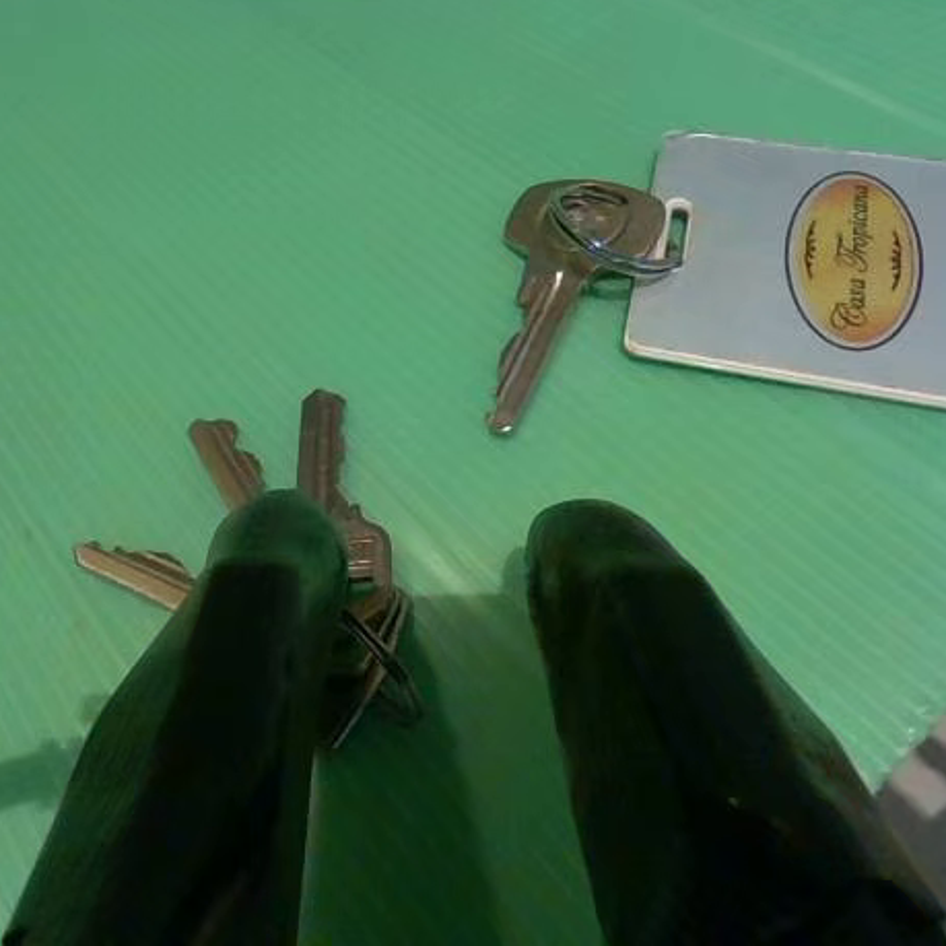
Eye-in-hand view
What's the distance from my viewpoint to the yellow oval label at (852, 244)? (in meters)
Approximately 0.148 meters.
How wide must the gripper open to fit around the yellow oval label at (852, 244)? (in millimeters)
Around 22 millimeters, I'd say.
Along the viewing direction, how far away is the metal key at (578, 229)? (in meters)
0.153 meters.
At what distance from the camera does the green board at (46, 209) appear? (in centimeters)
Looks like 18.7 centimeters.
